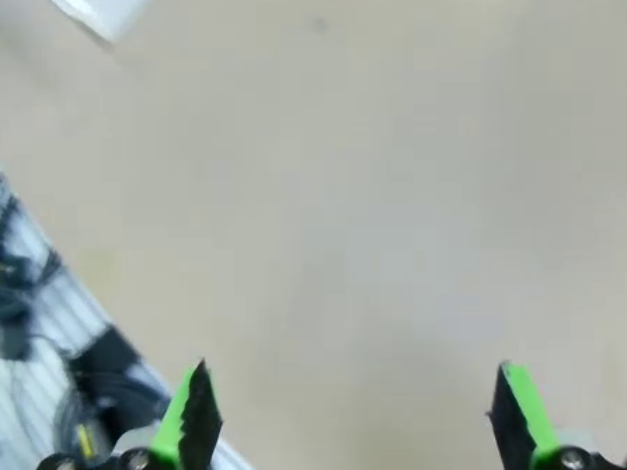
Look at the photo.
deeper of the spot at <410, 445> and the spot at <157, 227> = spot at <157, 227>
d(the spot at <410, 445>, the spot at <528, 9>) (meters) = 0.43
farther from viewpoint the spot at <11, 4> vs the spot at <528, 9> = spot at <11, 4>
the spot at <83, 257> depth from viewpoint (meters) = 0.49
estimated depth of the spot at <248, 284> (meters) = 0.45
